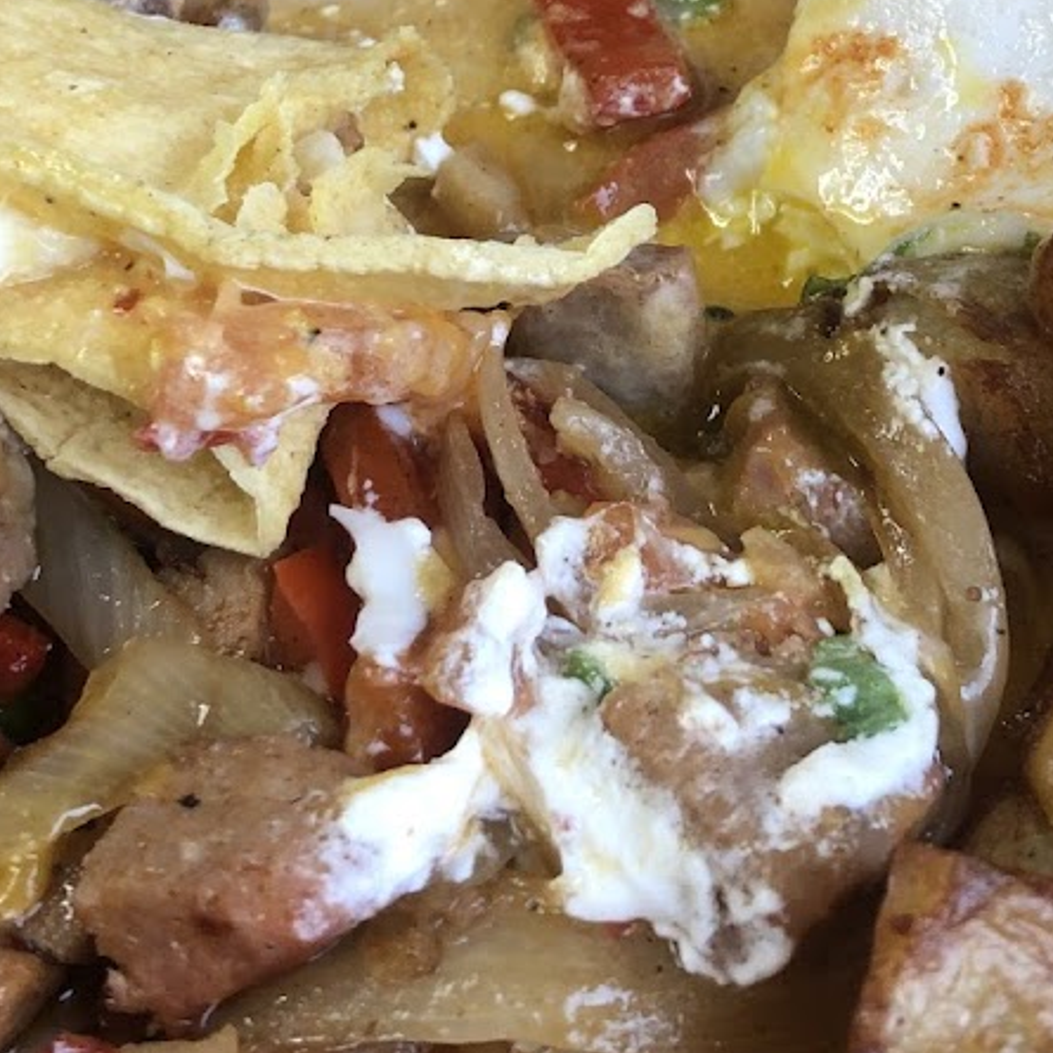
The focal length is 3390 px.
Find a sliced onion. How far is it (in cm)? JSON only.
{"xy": [547, 990], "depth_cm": 32.1}
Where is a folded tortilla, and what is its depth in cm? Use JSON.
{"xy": [143, 204], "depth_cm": 35.8}
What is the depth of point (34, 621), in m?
0.364
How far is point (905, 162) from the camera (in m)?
0.401
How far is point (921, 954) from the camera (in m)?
0.304
